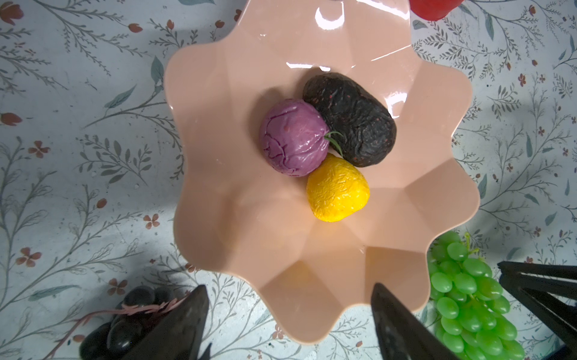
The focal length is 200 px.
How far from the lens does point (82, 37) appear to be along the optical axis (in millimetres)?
161

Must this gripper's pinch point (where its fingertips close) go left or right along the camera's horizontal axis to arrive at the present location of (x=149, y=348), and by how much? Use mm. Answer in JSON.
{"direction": "left", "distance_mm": 41}

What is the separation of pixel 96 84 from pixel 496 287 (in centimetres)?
39.9

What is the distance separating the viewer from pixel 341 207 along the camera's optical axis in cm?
16.2

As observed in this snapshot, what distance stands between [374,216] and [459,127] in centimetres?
17.9

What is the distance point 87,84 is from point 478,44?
0.45 meters

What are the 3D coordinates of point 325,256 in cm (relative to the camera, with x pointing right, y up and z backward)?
(3.4, -6.4, -18.3)

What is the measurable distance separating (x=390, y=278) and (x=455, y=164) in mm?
116

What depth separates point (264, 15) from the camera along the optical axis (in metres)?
0.14

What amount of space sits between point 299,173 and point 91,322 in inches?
7.79

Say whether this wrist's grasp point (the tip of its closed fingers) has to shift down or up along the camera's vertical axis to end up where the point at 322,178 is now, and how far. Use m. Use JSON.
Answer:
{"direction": "up", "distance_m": 0.052}

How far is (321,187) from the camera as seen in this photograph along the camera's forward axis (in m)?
0.16

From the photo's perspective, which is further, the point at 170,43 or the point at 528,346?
the point at 528,346

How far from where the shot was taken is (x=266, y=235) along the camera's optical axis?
0.17 meters

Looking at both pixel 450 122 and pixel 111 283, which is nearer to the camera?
pixel 111 283

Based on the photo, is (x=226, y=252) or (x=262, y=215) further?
(x=262, y=215)

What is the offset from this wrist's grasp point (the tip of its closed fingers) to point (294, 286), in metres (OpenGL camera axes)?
(0.006, -0.026, -0.062)

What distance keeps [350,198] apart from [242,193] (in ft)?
0.29

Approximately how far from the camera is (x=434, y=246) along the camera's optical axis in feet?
0.82

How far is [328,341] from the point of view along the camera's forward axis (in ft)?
0.70

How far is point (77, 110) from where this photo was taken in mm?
160

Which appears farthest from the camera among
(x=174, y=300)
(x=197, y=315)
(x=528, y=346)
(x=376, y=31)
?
(x=528, y=346)

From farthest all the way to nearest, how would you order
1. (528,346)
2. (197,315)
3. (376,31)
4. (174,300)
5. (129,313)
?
(528,346), (376,31), (174,300), (129,313), (197,315)

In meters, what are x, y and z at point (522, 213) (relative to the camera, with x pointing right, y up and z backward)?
(0.337, -0.045, -0.291)

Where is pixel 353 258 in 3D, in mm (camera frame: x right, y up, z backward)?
(60, -67, -187)

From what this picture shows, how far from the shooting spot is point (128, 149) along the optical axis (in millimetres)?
168

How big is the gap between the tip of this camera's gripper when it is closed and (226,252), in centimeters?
6.0
